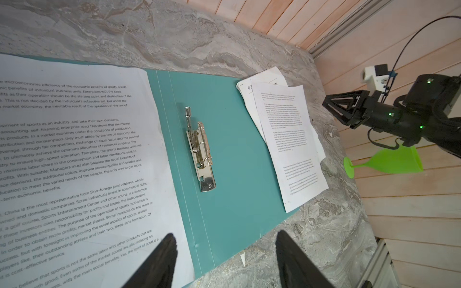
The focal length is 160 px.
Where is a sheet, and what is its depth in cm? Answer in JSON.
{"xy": [281, 101], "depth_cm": 44.9}
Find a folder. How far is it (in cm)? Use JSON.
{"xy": [231, 214], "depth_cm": 28.0}
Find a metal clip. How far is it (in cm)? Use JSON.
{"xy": [197, 138], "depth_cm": 26.7}
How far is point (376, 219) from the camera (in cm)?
60.1
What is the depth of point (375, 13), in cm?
54.0
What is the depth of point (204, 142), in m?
0.264
